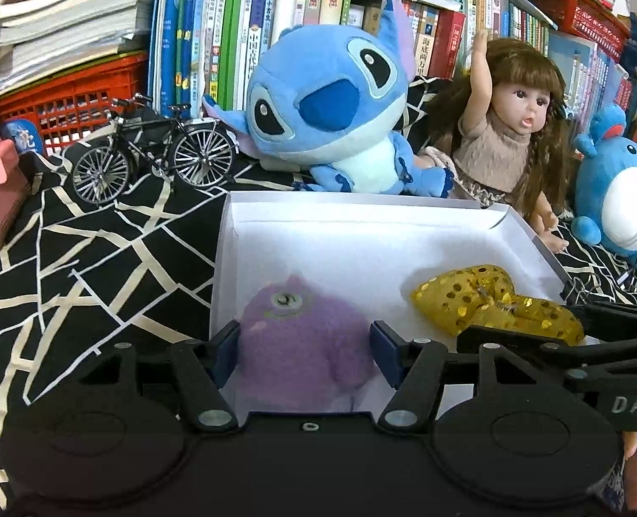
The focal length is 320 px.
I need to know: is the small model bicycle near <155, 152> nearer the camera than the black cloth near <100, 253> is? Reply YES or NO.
NO
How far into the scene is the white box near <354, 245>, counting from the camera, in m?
I'd estimate 0.255m.
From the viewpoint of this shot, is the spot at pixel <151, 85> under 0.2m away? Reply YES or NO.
NO
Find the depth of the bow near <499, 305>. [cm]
The bow near <499, 305> sits about 16.8cm away.
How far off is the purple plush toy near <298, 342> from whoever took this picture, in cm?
Roughly 13.2cm from the viewpoint.
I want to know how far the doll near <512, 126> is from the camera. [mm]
Looks like 269mm.
